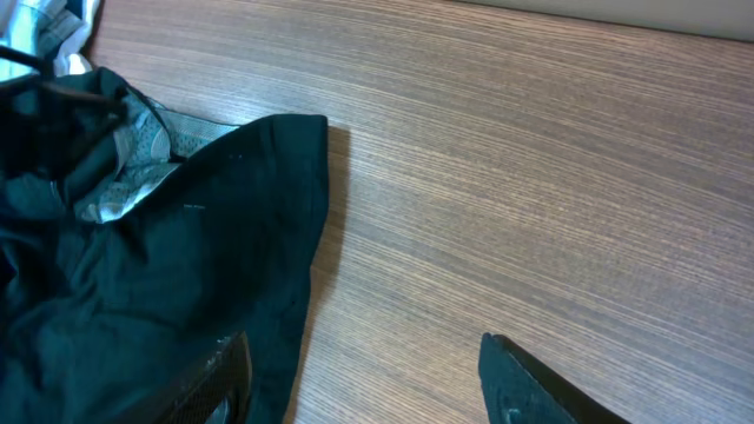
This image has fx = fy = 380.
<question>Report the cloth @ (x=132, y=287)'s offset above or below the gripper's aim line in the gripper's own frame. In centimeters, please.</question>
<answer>It's 15.5 cm down in the gripper's frame.</answer>
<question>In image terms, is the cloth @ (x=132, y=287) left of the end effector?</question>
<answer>yes</answer>
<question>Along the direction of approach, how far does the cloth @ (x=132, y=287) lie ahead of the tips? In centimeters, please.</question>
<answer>I'd say 23.7 cm.</answer>
